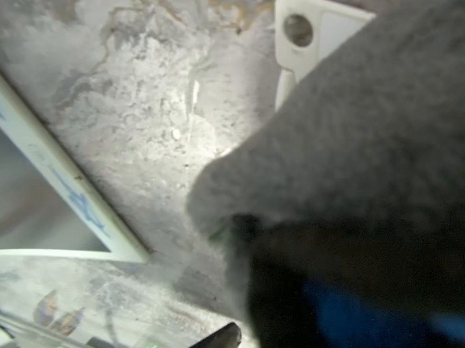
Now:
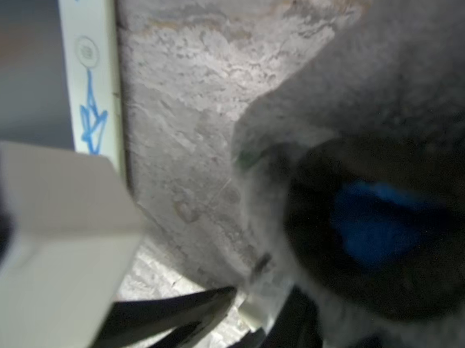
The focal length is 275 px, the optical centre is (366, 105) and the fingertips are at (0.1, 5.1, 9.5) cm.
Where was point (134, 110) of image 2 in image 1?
[100, 182]
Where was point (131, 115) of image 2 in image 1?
[101, 187]
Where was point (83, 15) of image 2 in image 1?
[16, 128]
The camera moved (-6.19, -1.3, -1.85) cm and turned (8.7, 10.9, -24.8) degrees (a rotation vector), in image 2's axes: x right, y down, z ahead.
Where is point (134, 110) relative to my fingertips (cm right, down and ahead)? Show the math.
In image 1: (100, 182)
Lens distortion: small
With the camera's turn undone = (100, 182) rotated by (-8.7, -10.9, 24.8) degrees = (-57, 84)
Shift in x = -57 - 134 = -191 px
Pixels from centre = -57 - 366 = -423 px
Depth = (focal length * move right - pixels from centre * move ahead) / shift = (275 * (-6.19) - (-423) * (-1.85)) / (-191) = (-1702.25 - 782.55) / (-191) = -2484.8 / (-191) = 13.0 cm
Right of the camera = (x - centre x) * depth / focal length = (134 - 366) * 13.0 / 275 = -11.0 cm
Down from the camera = (y - centre y) * depth / focal length = (110 - 105) * 13.0 / 275 = 0.2 cm
From the fingertips = (right, down, depth) - fingertips = (-11.0, 0.2, 13.0) - (0.1, 5.1, 9.5) = (-11.1, -4.9, 3.5) cm
Is that point where the fingertips would close? no
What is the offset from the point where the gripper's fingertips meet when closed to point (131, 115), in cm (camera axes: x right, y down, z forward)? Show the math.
In image 1: (101, 187)
Lens distortion: small
With the camera's turn undone = (101, 187) rotated by (-8.7, -10.9, 24.8) degrees = (-60, 90)
Shift in x = -60 - 131 = -191 px
Pixels from centre = -60 - 366 = -426 px
Depth = (focal length * move right - pixels from centre * move ahead) / shift = (275 * (-6.19) - (-426) * (-1.85)) / (-191) = (-1702.25 - 788.1) / (-191) = -2490.35 / (-191) = 13.0 cm
Right of the camera = (x - centre x) * depth / focal length = (131 - 366) * 13.0 / 275 = -11.1 cm
Down from the camera = (y - centre y) * depth / focal length = (115 - 105) * 13.0 / 275 = 0.5 cm
From the fingertips = (right, down, depth) - fingertips = (-11.1, 0.5, 13.0) - (0.1, 5.1, 9.5) = (-11.2, -4.6, 3.5) cm
Is that point where the fingertips would close? no
